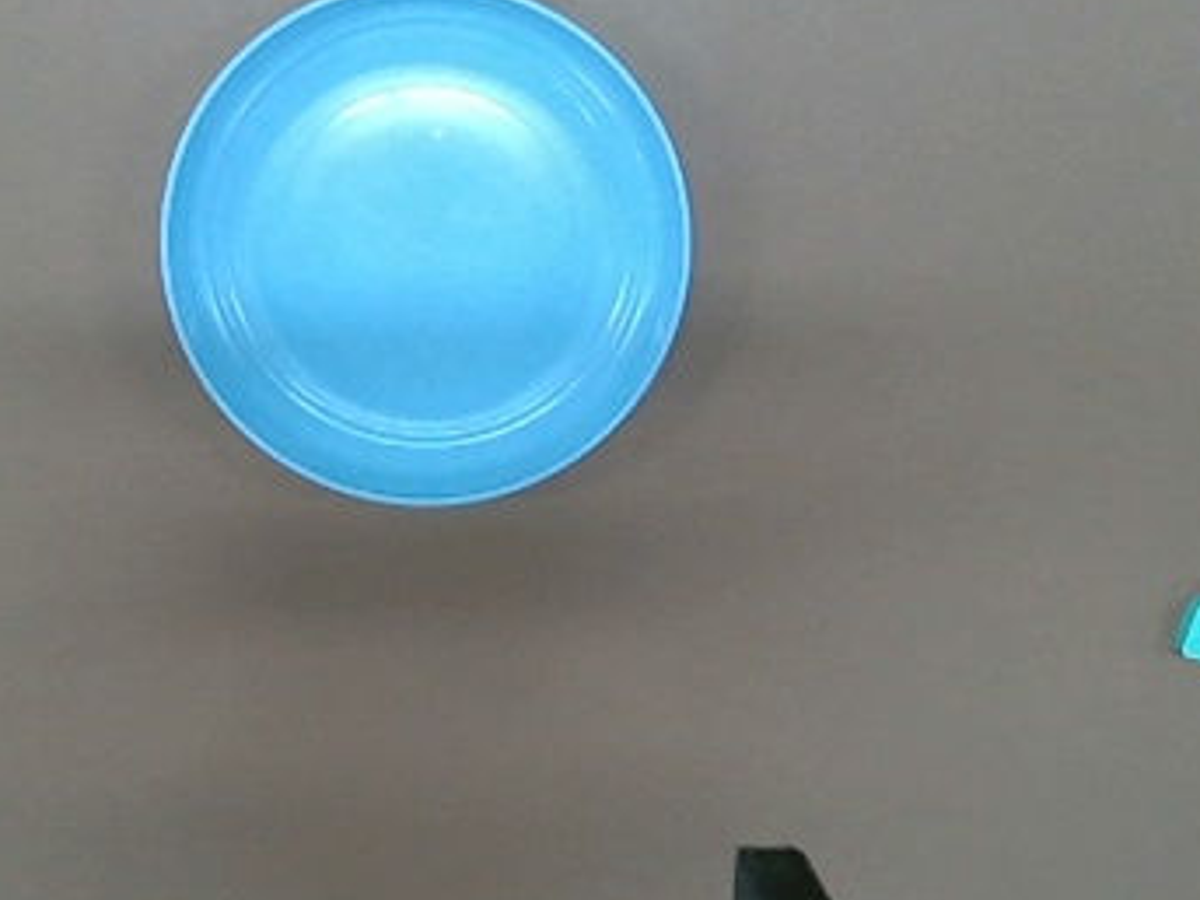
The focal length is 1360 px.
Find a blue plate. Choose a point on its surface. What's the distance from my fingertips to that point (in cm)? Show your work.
Where the fingertips would meet: pixel (338, 878), depth: about 16.4 cm
Blue plate: pixel (425, 194), depth: about 52.0 cm
Forward = object depth - fingertip depth = 52.0 - 16.4 = 35.6 cm
Right of the fingertips: about 1.1 cm
Down from the fingertips: about -12.8 cm
Straight-line distance = sqrt(forward^2 + right^2 + down^2) = sqrt(35.6^2 + 1.1^2 + (-12.8)^2) = 37.8 cm
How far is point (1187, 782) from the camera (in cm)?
57.1
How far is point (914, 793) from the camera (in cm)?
57.4
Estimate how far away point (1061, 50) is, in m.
0.51
